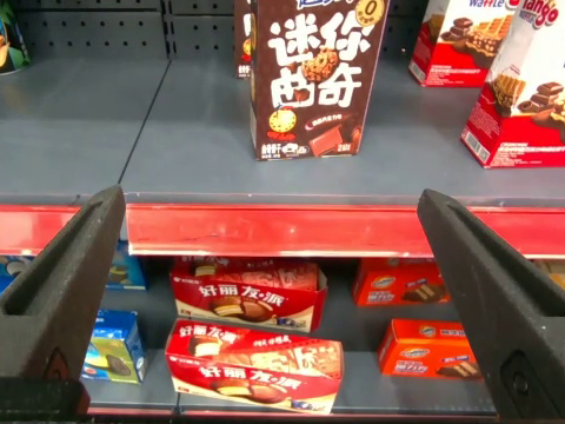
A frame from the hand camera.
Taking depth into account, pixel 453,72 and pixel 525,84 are 6.2 inches apart.
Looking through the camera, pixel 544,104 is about 11.8 inches away.
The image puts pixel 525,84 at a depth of 11.4 inches.
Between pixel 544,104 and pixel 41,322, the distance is 13.7 inches.
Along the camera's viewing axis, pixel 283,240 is 11.2 inches out.
